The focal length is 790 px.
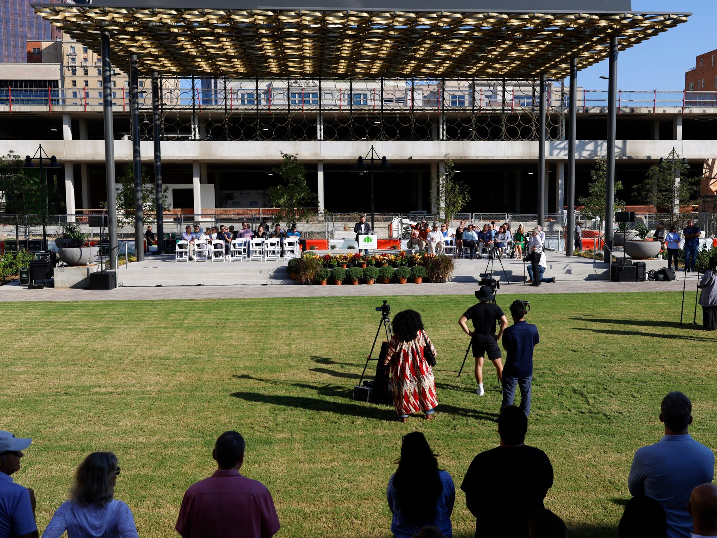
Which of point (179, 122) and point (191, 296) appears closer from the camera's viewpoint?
point (191, 296)

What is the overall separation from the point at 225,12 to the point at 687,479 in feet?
81.1

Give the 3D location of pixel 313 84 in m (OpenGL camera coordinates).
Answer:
(-3.26, 13.61, -59.21)

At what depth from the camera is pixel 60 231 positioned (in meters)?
50.0

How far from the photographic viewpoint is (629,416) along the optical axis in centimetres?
1011

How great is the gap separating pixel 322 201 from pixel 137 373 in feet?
146

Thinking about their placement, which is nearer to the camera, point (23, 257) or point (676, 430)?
point (676, 430)

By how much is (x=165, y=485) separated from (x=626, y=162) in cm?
6071

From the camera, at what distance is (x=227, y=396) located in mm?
11545

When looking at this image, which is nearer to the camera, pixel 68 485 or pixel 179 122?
pixel 68 485

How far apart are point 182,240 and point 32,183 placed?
1126cm

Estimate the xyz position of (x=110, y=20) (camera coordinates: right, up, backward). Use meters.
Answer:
(-8.16, 8.19, -26.84)

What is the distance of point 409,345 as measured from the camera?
32.2ft

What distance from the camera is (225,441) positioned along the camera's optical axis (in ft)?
14.9

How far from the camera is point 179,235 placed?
38.2m

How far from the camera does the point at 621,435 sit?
933cm

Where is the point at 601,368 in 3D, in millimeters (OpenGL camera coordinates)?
(4046, -1649, -12940)

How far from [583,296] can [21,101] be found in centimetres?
5082

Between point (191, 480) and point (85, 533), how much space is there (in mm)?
3865

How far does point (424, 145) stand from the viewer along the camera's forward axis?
56151 millimetres

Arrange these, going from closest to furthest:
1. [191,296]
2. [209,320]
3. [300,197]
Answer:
[209,320] < [191,296] < [300,197]

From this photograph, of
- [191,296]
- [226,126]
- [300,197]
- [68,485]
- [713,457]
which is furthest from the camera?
[226,126]

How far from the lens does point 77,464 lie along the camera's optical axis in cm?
889
